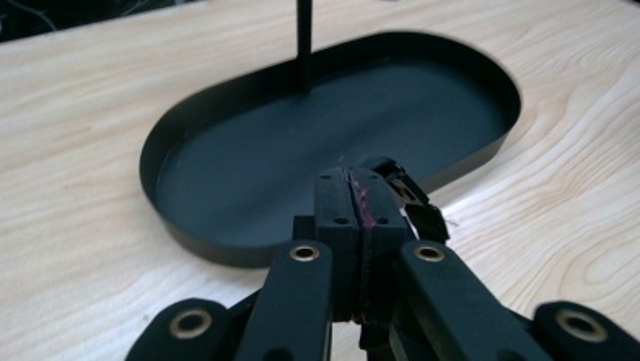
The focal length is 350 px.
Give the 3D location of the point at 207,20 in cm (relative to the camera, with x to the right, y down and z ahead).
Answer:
(-12.9, -18.4, 39.8)

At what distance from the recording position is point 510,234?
235 mm

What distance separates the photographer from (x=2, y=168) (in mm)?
256

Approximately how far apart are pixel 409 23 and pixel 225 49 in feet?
0.689

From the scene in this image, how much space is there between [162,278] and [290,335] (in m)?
0.184

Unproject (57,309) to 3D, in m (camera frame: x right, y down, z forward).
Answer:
(-0.148, 0.073, 0.195)

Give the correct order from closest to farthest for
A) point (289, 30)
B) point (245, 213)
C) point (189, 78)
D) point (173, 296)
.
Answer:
point (173, 296) → point (245, 213) → point (189, 78) → point (289, 30)

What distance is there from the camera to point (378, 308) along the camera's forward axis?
8.3 cm

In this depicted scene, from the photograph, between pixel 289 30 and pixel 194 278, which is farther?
pixel 289 30

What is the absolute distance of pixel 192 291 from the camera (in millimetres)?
205

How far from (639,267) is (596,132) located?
0.125 m

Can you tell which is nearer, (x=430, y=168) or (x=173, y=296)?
(x=173, y=296)

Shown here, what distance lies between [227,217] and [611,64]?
406 millimetres

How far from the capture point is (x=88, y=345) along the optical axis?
0.185m

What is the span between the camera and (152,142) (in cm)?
24.2

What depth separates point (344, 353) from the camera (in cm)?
18.7

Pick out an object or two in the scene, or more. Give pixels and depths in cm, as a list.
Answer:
- shallow black oval tray [210,135]: 28.0 cm

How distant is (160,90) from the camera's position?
31.8cm
